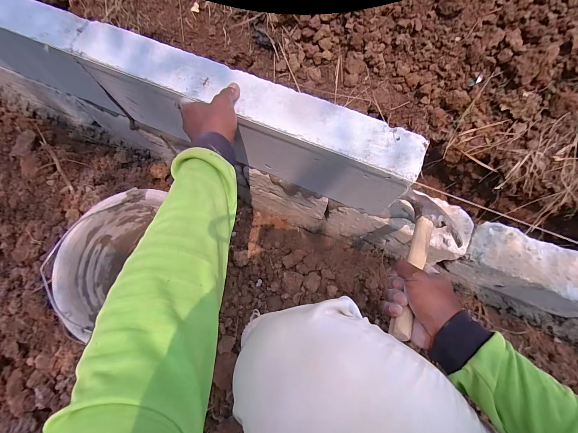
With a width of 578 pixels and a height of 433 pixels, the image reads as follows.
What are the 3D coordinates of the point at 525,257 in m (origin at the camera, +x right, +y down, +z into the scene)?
(0.467, 0.081, 0.555)

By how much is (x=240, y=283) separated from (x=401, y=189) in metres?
0.378

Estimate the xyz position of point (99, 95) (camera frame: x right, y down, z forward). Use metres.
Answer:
(-0.417, -0.265, 0.619)

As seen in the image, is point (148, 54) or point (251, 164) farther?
point (251, 164)

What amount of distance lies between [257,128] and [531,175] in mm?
535

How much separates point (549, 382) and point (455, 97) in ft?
1.560

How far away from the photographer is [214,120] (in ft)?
1.234

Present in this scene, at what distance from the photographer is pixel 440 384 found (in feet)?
0.855

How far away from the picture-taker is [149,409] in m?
0.178

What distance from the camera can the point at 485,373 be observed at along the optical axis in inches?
11.23

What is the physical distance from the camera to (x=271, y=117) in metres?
0.430

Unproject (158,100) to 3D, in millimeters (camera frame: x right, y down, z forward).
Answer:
(-232, -207, 500)

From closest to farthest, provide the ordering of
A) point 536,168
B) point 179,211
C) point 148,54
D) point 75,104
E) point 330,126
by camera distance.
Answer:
point 179,211
point 330,126
point 148,54
point 536,168
point 75,104

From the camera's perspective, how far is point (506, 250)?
22.06 inches

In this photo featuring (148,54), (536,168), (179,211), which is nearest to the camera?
(179,211)

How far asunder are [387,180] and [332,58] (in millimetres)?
339

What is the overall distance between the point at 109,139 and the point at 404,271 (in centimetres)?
89.3

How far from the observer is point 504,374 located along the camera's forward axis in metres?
0.287

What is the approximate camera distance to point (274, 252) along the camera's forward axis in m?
0.624

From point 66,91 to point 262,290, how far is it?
0.696m

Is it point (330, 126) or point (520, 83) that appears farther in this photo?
point (520, 83)

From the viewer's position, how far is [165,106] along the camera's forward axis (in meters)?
0.507
